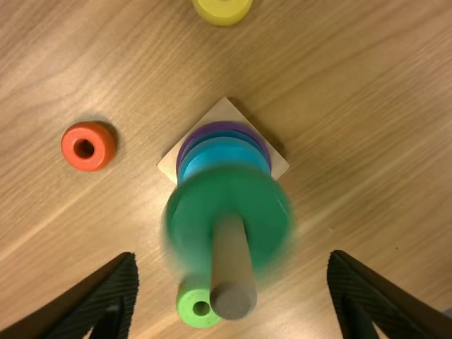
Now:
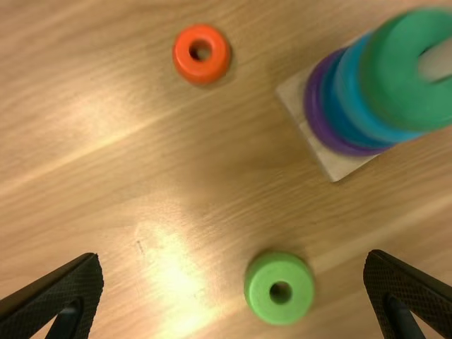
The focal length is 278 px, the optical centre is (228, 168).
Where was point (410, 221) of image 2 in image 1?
[298, 234]
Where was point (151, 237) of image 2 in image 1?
hidden
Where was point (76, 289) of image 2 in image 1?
on the gripper
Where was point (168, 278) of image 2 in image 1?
hidden
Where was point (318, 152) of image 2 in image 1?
hidden
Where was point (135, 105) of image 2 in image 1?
[53, 194]
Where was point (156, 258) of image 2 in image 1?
hidden
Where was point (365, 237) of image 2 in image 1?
hidden
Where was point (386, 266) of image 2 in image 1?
on the gripper
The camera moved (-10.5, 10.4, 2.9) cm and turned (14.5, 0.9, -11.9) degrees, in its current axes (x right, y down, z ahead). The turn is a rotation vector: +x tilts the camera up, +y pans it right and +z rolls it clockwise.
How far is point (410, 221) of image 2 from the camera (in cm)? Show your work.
Match in image 1: (298, 234)
Lens distortion: small
Without the rotation = (298, 234) rotated by (-14.5, -0.9, 11.9) degrees = (276, 329)
Shift in x = 276 - 410 = -134 px
Pixels from centre = 276 - 228 = 48 px
Depth = (focal length * move right - pixels from centre * move ahead) / shift = (278 * (-10.5) - 48 * 2.9) / (-134) = (-2919 - 139.2) / (-134) = -3058.2 / (-134) = 22.8 cm
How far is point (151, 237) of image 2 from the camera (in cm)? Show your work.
Match in image 1: hidden, so can't triangulate
Depth by eye: about 22.2 cm
